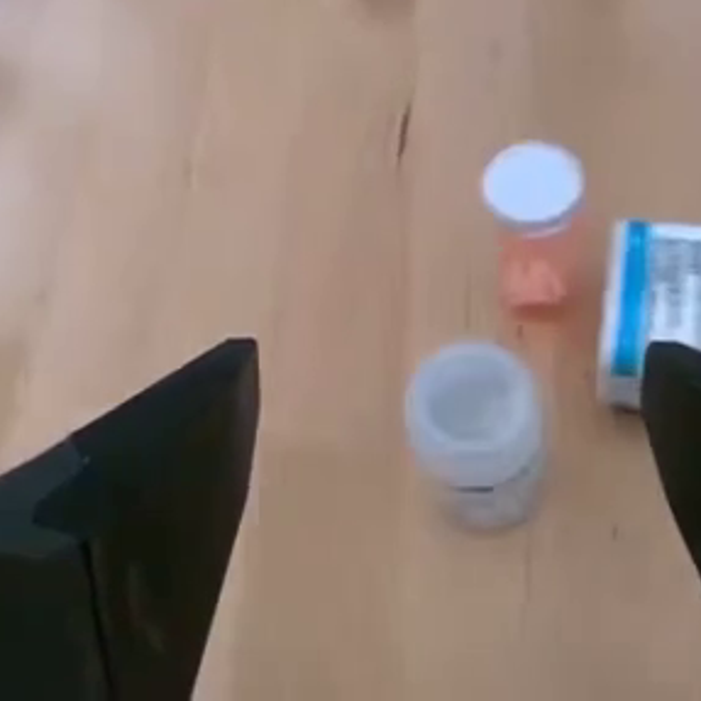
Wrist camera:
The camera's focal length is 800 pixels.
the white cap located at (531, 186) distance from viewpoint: 20.8 cm
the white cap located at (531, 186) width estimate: 2.6 cm
